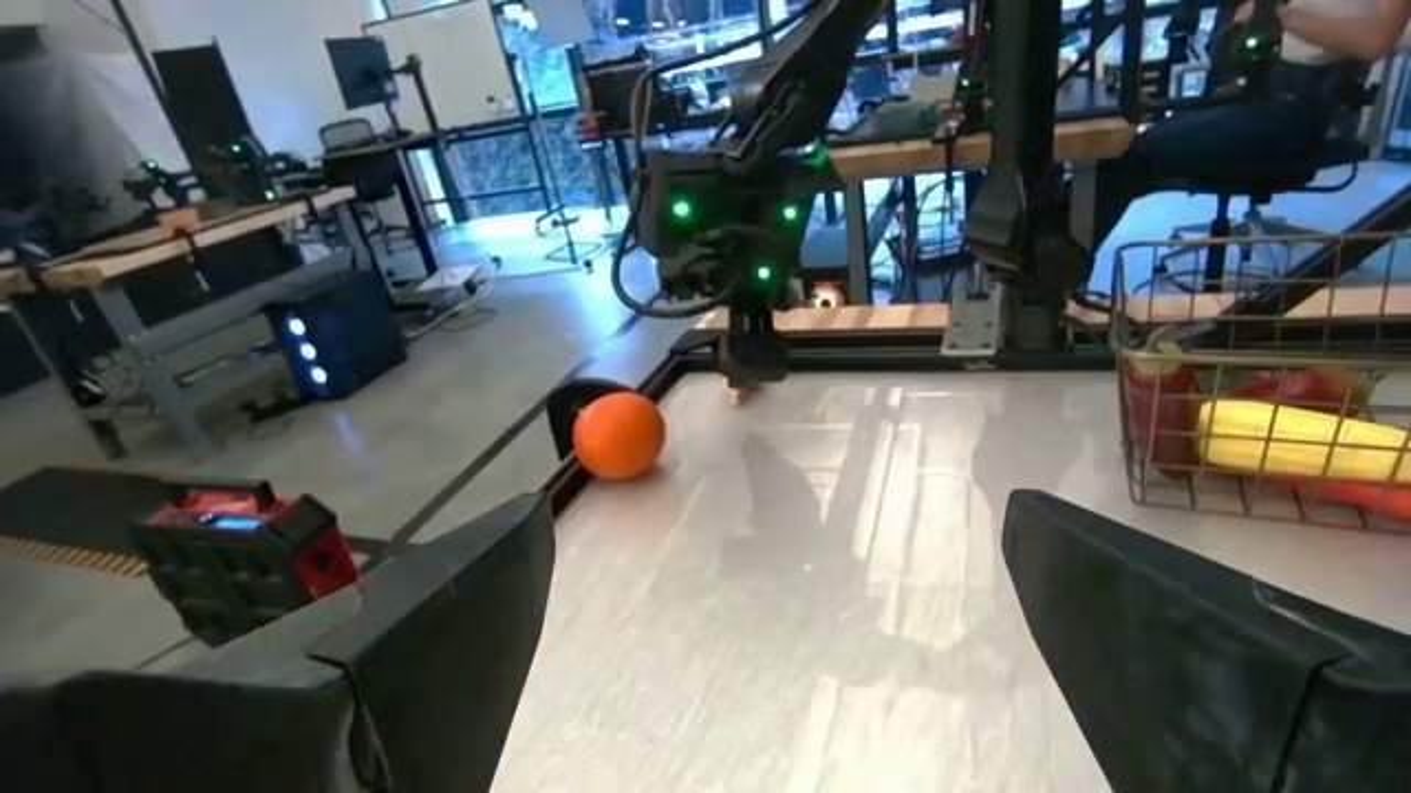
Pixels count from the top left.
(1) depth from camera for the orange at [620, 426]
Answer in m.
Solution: approx. 0.584 m
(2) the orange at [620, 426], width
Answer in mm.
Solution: approx. 74 mm
